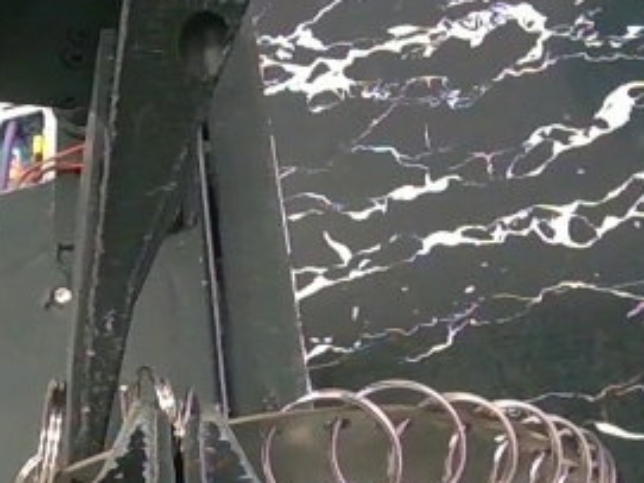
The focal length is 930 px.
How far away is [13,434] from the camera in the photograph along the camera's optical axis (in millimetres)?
429

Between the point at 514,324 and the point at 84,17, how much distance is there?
0.31m

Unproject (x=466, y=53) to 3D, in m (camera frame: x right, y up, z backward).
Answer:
(0.077, 0.102, -0.534)

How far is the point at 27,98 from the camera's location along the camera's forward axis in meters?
0.19

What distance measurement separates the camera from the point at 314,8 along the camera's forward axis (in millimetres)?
571

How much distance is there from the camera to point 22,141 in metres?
0.54

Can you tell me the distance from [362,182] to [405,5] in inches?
5.08

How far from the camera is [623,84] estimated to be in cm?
50.6

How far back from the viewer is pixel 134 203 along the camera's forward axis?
5.79 inches

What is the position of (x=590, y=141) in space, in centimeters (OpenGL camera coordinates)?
(13.1, 4.9, -48.8)

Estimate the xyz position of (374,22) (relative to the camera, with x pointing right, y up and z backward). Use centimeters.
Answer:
(2.8, 12.6, -55.7)

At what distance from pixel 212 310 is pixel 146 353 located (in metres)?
0.04

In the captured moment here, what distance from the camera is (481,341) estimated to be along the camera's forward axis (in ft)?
1.42

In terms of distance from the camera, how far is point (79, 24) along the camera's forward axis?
6.67 inches

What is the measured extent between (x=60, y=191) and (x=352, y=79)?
17.5 centimetres

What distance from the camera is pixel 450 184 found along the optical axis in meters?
0.48

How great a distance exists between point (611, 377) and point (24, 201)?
0.32 m
